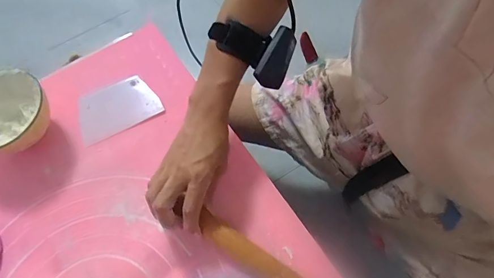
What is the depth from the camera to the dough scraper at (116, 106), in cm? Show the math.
Edges: (81, 132), (159, 98)
Physical span parallel to the image plane ≈ 12.2 cm
Span in pixels = sqrt((159 - 81)^2 + (132 - 98)^2) = 85 px
Focal length ≈ 350 px
Depth = focal length * physical span / span in pixels = 350 * 12.2 / 85 = 50.2 cm
